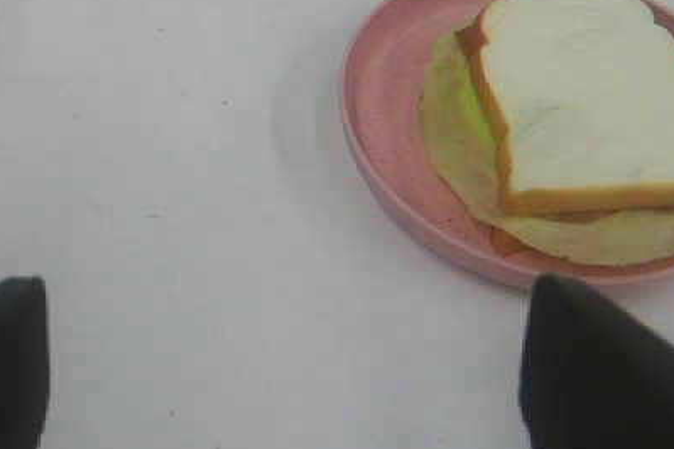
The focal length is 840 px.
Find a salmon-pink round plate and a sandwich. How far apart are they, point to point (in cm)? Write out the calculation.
Salmon-pink round plate: pixel (387, 56), depth ≈ 47.1 cm
Sandwich: pixel (571, 129), depth ≈ 38.9 cm
Offset in the image plane ≈ 8.4 cm
Depth offset = 47.1 - 38.9 = 8.2 cm
Total distance = √(offset in the image plane² + depth offset²) = √(8.4² + 8.2²) = 11.7 cm
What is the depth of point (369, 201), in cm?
42.4
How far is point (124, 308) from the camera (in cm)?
38.6
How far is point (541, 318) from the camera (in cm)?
11.5
